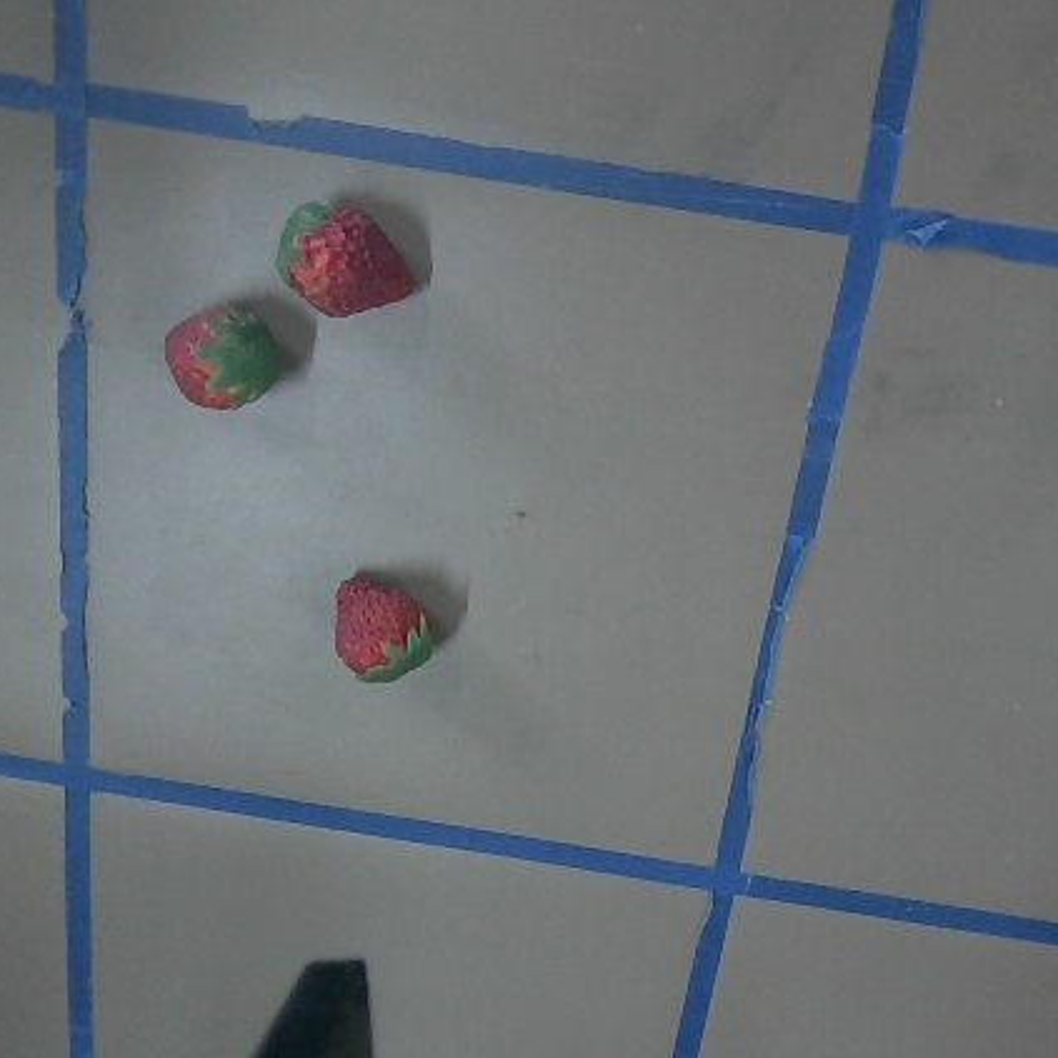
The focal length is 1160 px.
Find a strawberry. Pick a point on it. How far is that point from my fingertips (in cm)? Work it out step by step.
Where the fingertips would meet: pixel (717, 980), depth ≈ 16.0 cm
Strawberry: pixel (338, 258), depth ≈ 33.3 cm
Ahead = object depth - fingertip depth = 33.3 - 16.0 = 17.3 cm
Right of the fingertips ≈ -9.5 cm
Down from the fingertips ≈ -14.5 cm
Distance = sqrt(ahead^2 + right^2 + down^2) = sqrt(17.3^2 + (-9.5)^2 + (-14.5)^2) = 24.5 cm
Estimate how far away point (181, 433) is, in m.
0.382
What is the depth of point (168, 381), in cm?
37.7
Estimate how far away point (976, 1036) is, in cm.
44.7
